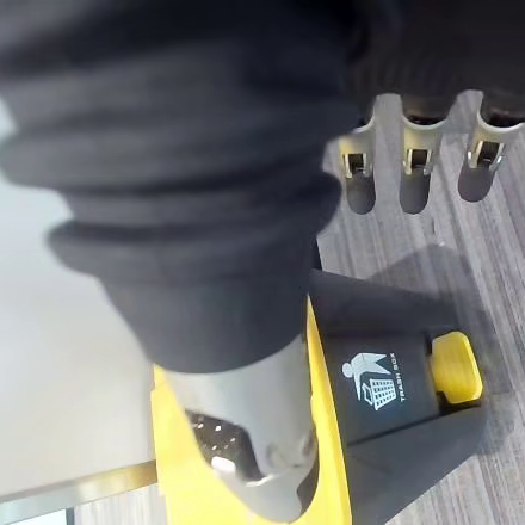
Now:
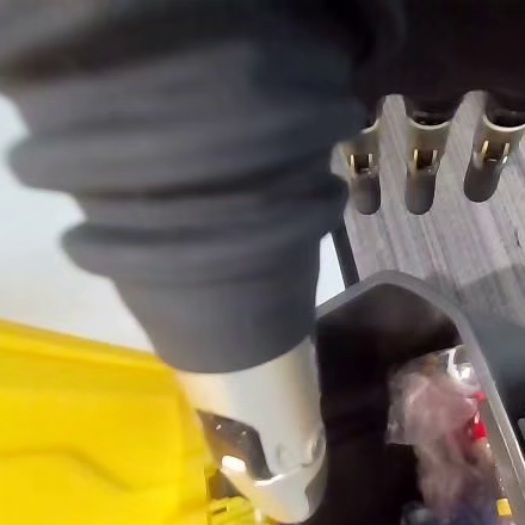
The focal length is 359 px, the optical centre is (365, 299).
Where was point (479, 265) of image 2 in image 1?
[405, 247]
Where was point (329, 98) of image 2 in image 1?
on the gripper
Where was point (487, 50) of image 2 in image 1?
on the gripper
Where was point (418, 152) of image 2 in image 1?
on the gripper
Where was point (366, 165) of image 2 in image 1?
on the gripper
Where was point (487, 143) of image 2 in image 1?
on the gripper
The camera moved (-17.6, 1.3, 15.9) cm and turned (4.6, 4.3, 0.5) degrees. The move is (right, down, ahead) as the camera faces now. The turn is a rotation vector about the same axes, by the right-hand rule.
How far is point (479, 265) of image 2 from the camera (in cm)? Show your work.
In image 1: (405, 247)
Lens distortion: small
Corrected for the turn = (405, 247) rotated by (-4.6, -4.3, -0.5) degrees = (377, 276)
Shift in x = 377 − 479 = -102 px
Pixels from centre = 377 − 365 = 12 px
Depth = (focal length × move right − pixels from centre × move ahead) ÷ shift = (359 × (-17.6) − 12 × 15.9) ÷ (-102) = (-6318.4 − 190.8) ÷ (-102) = -6509.2 ÷ (-102) = 63.8 cm
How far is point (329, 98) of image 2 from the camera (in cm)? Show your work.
In image 1: it moves with the camera, so can't triangulate
Depth ≈ 4.2 cm
